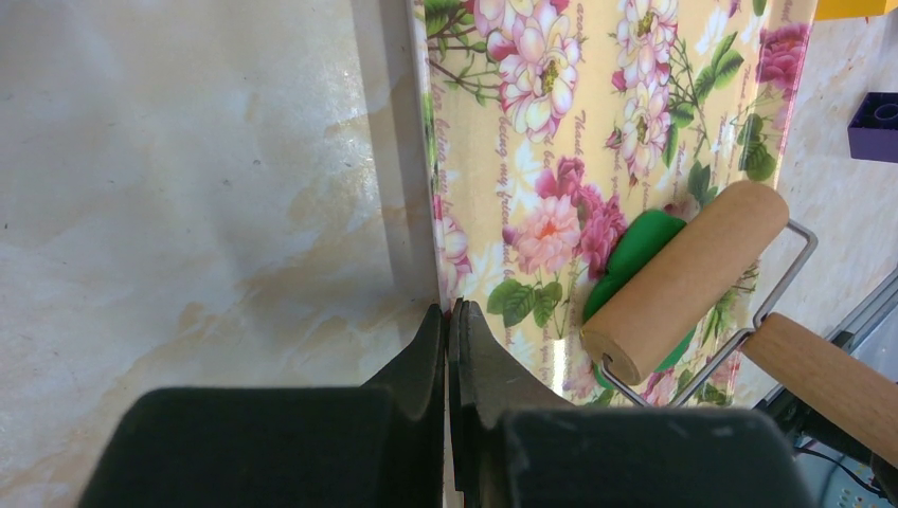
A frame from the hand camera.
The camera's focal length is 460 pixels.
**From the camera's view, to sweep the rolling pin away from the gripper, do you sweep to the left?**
No.

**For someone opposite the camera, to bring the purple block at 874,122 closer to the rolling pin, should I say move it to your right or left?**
Right.

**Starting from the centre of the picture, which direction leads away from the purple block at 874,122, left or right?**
Left.

